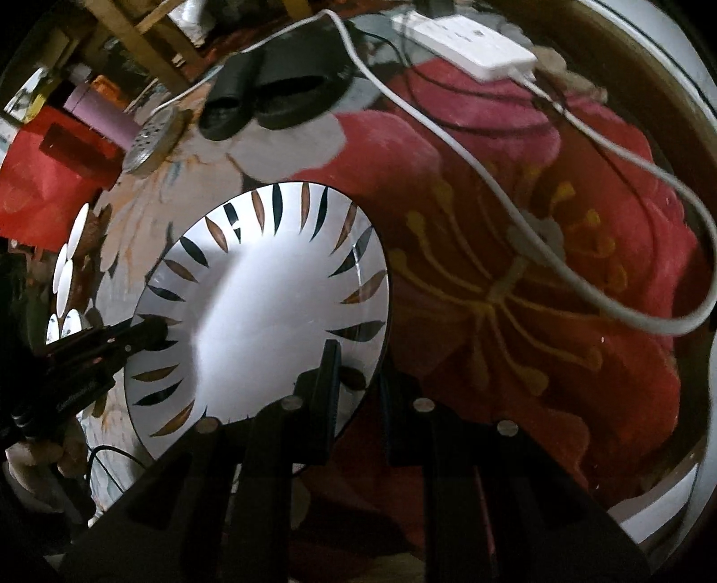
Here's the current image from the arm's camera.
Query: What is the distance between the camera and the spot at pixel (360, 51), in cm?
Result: 25.2 cm
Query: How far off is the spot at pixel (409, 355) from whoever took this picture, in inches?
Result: 6.5 in
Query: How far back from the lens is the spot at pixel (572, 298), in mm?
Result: 141 mm
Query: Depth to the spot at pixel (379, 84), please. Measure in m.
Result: 0.210 m
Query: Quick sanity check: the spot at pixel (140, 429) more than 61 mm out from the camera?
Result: yes
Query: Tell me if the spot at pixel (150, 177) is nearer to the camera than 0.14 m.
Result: no
